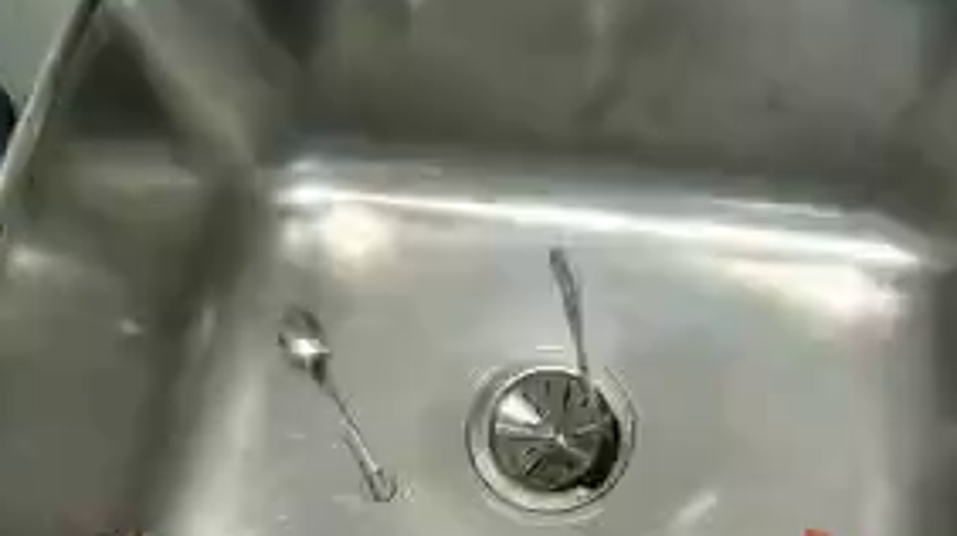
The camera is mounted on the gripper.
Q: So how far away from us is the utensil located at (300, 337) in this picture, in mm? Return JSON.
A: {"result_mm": 585}
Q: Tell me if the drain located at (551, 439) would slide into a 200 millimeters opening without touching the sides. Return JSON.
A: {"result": true}
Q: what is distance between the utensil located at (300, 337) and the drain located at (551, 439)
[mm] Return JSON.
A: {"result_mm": 193}
